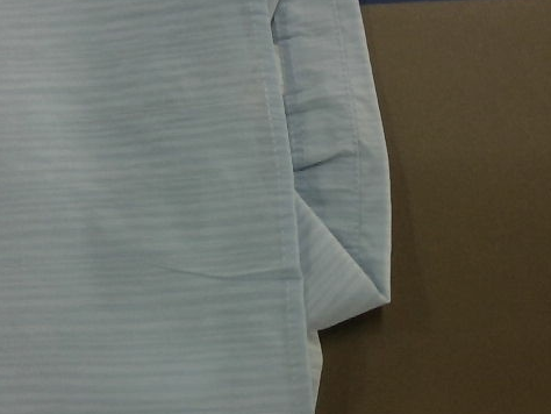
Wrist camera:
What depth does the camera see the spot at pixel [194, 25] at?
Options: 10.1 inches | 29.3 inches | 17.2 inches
10.1 inches
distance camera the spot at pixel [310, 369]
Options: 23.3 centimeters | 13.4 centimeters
23.3 centimeters
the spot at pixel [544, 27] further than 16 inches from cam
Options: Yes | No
No
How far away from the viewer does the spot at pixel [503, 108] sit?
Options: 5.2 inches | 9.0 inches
9.0 inches
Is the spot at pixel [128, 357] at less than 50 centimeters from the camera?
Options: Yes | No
Yes
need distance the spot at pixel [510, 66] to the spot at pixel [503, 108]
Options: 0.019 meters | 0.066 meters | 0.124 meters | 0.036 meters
0.019 meters
